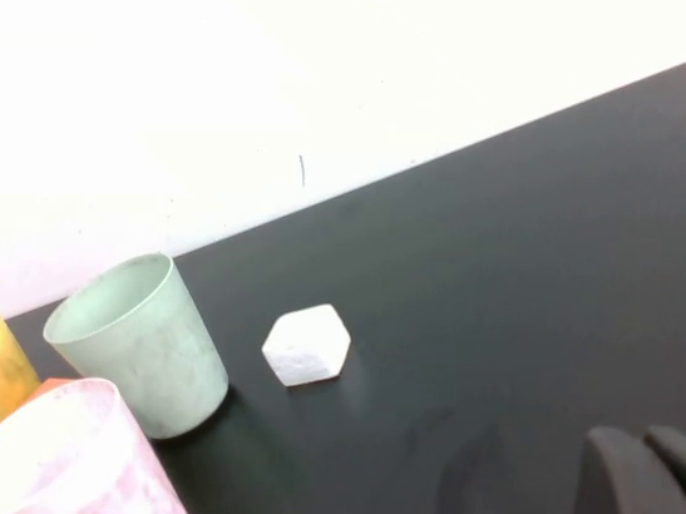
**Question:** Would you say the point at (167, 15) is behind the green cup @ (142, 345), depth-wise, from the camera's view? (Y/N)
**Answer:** Y.

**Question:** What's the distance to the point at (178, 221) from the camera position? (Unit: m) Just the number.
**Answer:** 0.671

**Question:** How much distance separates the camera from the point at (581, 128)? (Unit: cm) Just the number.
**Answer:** 51.2

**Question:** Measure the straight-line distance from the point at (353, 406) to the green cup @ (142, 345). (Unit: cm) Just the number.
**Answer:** 11.3

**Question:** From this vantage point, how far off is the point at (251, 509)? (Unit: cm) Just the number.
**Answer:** 33.5

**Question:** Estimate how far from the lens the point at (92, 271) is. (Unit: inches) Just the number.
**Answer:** 28.2

